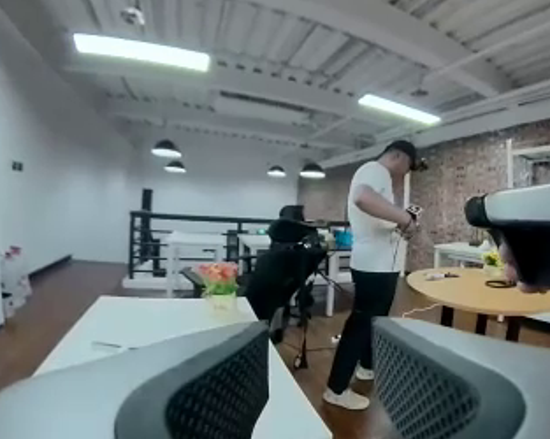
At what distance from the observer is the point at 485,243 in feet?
8.361

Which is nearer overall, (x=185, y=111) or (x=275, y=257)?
(x=275, y=257)

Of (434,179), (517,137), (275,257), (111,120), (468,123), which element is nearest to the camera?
(275,257)

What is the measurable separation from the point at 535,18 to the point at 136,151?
656.2 cm

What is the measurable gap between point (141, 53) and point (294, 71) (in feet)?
6.511

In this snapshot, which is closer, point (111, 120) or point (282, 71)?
point (282, 71)

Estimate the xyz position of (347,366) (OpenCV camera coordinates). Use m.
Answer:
(0.369, 0.813, 1.341)

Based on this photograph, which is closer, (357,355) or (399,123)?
(357,355)

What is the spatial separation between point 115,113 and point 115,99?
10.29 inches

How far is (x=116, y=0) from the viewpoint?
1916mm

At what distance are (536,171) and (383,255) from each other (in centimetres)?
300.1

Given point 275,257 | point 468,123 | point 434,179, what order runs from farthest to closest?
1. point 434,179
2. point 468,123
3. point 275,257

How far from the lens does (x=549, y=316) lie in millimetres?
1777

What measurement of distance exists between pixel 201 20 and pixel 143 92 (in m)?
2.429

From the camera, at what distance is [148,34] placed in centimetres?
253.0

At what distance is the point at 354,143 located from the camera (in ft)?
16.968

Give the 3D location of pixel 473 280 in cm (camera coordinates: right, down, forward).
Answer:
(125.5, 42.6, 141.8)

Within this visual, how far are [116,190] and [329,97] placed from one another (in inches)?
181.37

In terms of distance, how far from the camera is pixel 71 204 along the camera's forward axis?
3730 mm

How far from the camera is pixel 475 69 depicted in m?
2.119

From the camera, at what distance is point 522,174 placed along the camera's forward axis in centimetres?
236.7

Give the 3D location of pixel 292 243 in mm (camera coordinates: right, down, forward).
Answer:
(84, 117, 1304)

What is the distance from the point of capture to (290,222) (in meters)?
1.229
